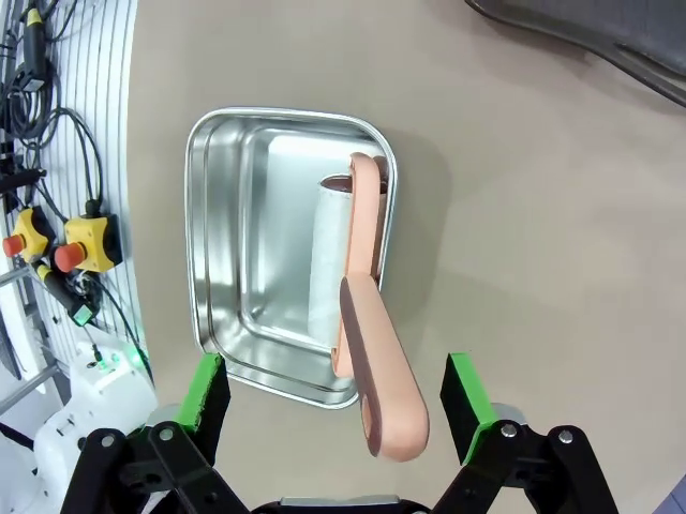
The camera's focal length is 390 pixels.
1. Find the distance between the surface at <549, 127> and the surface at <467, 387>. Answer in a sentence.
That's roughly 17.1 cm.
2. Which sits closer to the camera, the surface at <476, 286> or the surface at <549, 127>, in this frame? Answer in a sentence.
Pretty sure it's the surface at <549, 127>.
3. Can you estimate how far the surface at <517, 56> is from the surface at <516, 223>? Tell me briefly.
Looks like 10.4 cm.
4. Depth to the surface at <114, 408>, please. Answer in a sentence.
That's 54.6 cm.
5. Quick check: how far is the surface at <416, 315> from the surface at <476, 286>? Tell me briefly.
4.7 cm or so.
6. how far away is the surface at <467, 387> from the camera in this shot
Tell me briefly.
Around 11.5 cm.
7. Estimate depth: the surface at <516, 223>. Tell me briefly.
Looks like 22.8 cm.
